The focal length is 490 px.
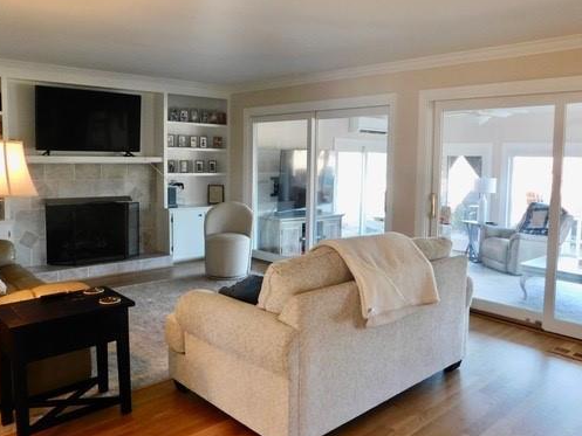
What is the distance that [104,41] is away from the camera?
14.1ft

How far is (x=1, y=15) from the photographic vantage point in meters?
3.56

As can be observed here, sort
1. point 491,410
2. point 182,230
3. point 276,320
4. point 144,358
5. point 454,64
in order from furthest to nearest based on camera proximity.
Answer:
point 182,230 → point 454,64 → point 144,358 → point 491,410 → point 276,320

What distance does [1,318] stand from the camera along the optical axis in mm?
2495

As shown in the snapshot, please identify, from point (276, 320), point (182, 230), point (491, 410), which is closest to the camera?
point (276, 320)

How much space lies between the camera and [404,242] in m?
2.91

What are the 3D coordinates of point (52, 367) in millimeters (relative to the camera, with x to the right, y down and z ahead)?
(-1384, 867, 2926)

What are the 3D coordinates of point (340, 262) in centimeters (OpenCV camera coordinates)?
(26, 23, 259)

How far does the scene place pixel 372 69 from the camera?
203 inches

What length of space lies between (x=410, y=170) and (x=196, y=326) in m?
3.01

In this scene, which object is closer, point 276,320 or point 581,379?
point 276,320

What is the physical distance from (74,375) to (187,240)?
384cm

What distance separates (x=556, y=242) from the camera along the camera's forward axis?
415 cm

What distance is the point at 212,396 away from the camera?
2.78m

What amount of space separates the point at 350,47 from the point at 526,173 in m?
1.93

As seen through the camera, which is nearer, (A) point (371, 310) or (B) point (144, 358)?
(A) point (371, 310)

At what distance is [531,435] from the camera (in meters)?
2.64

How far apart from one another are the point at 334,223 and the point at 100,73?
11.1 ft

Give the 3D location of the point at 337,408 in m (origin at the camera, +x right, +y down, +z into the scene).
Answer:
(0.24, 0.96, 2.52)

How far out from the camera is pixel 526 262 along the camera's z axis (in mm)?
4437

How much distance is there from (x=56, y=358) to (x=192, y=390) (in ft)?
2.66

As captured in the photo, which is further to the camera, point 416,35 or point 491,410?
point 416,35

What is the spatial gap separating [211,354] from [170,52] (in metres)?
3.14
